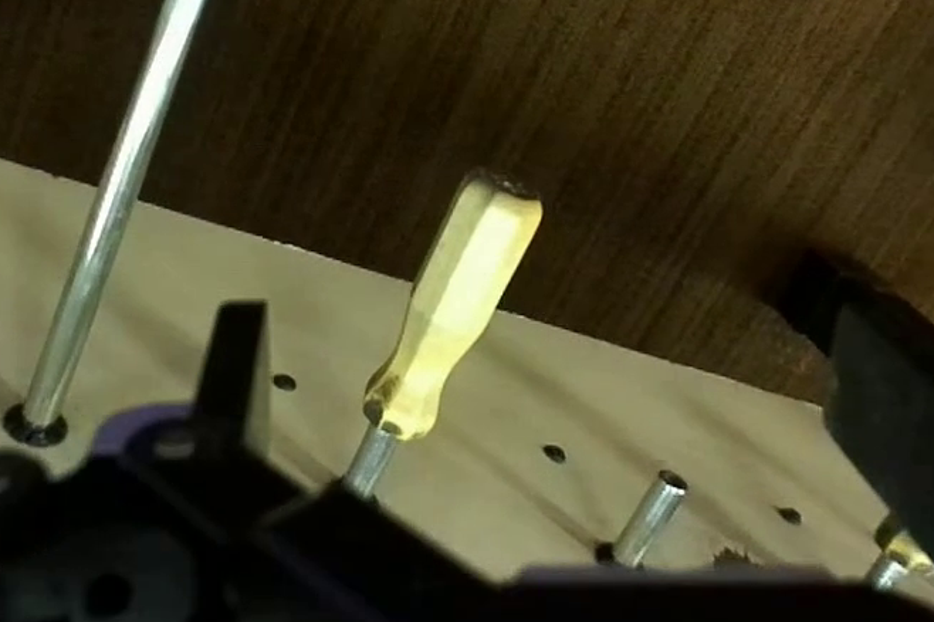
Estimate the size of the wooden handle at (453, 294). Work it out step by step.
Physical size: about 12.2 cm
Edge pixels: (386, 431), (510, 182)
Size in the image = sqrt((510 - 386)^2 + (431 - 182)^2) = 278 px
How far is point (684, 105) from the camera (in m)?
1.352
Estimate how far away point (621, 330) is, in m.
1.502
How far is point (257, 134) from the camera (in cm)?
128.7
